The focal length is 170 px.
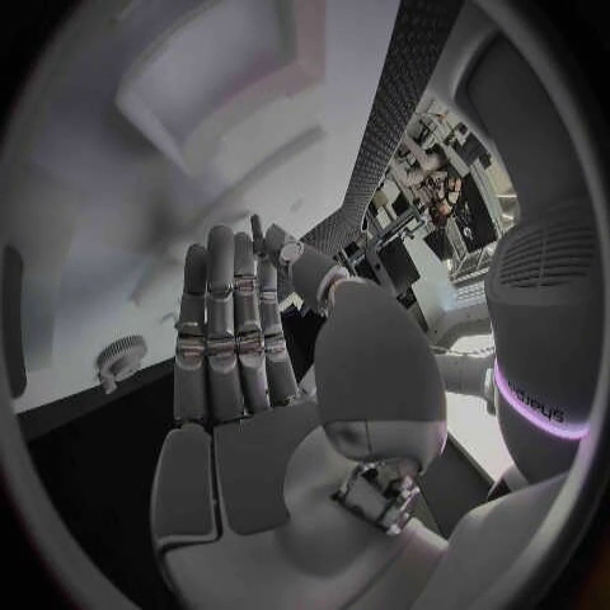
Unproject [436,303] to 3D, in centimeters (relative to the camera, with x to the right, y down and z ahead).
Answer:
(274.9, -1.4, 279.2)

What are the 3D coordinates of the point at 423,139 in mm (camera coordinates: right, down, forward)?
(1622, -1734, 1478)

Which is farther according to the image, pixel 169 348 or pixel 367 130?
pixel 169 348

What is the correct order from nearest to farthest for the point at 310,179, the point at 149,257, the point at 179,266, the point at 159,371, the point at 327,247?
the point at 149,257 < the point at 179,266 < the point at 310,179 < the point at 159,371 < the point at 327,247

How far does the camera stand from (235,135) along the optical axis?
0.07 metres

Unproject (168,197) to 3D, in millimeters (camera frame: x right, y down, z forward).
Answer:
(-68, -44, 66)

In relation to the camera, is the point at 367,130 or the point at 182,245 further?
the point at 367,130

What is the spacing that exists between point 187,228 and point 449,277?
3.86 m

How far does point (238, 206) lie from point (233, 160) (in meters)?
0.03

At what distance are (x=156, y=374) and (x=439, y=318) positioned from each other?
13.425ft

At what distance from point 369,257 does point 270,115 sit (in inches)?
47.01

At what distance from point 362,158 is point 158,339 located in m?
0.32

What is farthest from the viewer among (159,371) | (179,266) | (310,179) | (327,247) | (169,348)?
(327,247)

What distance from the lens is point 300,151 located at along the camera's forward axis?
101mm

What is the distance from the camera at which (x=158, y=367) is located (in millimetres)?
264

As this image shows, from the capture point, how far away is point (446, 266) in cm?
250.3

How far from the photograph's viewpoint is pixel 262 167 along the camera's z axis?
0.306 ft

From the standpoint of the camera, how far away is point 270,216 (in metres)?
0.14

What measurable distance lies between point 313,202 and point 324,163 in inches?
2.03

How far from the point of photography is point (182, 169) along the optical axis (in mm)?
61

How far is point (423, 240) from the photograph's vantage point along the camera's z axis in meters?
2.55

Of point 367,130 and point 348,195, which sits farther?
point 348,195

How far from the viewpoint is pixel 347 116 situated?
0.09 meters
